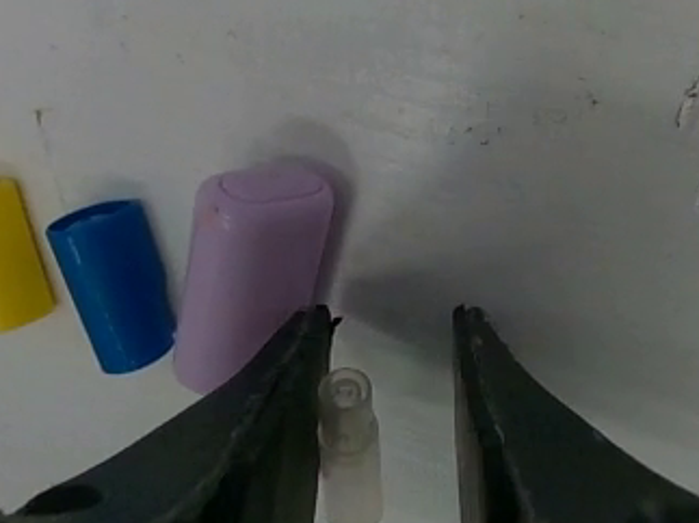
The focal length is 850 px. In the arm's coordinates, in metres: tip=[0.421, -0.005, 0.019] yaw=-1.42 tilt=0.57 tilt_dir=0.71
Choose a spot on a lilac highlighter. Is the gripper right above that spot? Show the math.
Lilac highlighter: pixel (260, 219)
Going straight down, the gripper lands at: (412, 304)
Error right in the picture ~ -0.019 m
Error up in the picture ~ 0.021 m
Picture right, in the arm's axes = (cos(yaw), sin(yaw)) = (cos(-1.42), sin(-1.42)) = (0.150, -0.989)
Picture up, in the arm's axes = (-sin(yaw), cos(yaw)) = (0.989, 0.150)
Move = error right * picture right + error up * picture up = -0.019 * (0.150, -0.989) + 0.021 * (0.989, 0.150) = (0.018, 0.022) m
Goal = tip + move = (0.421, -0.005) + (0.018, 0.022) = (0.439, 0.017) m
Distance to move = sqrt(0.018**2 + 0.022**2) = 0.028 m
Lined up (within 0.02 m)? 0.028 >= 0.02, so no
